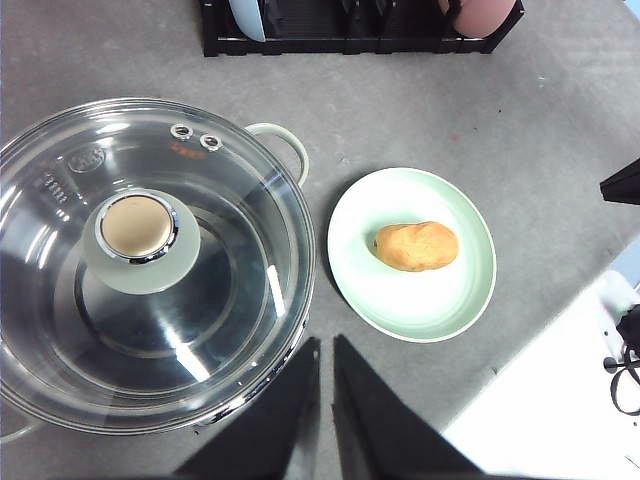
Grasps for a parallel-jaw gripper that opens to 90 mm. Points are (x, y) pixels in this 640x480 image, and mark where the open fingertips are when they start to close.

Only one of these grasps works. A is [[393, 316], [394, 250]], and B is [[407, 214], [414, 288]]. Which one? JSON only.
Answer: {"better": "B", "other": "finger_hits_object"}

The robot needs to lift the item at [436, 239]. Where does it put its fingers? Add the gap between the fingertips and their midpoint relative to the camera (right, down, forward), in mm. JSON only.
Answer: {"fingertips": [[411, 220], [417, 281]], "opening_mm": 72, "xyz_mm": [91, 12, 504]}

